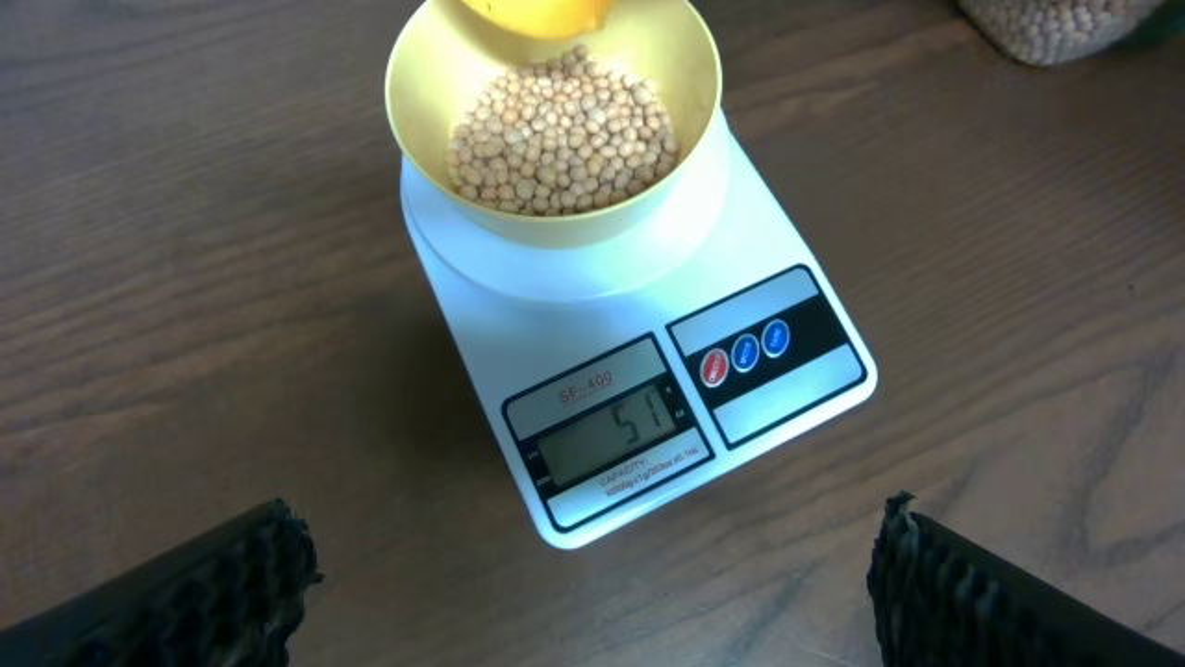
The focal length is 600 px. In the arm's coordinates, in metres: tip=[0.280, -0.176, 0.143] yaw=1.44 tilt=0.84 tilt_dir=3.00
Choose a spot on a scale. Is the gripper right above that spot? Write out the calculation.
Scale: pixel (637, 371)
Going straight down, the gripper lands at: (592, 565)
Offset right in the image ≈ 0.018 m
Offset up in the image ≈ 0.072 m
Image right, in the arm's axes = (cos(yaw), sin(yaw)) = (cos(1.44), sin(1.44)) = (0.130, 0.991)
Image up, in the arm's axes = (-sin(yaw), cos(yaw)) = (-0.991, 0.130)
Move = offset right × image right + offset up × image up = 0.018 × (0.130, 0.991) + 0.072 × (-0.991, 0.130) = (-0.069, 0.027) m
New position = tip + move = (0.280, -0.176) + (-0.069, 0.027) = (0.211, -0.149) m
Distance to move = √((-0.069)² + 0.027²) = 0.074 m
Lined up (within 0.02 m)? 0.074 ≥ 0.02, so no
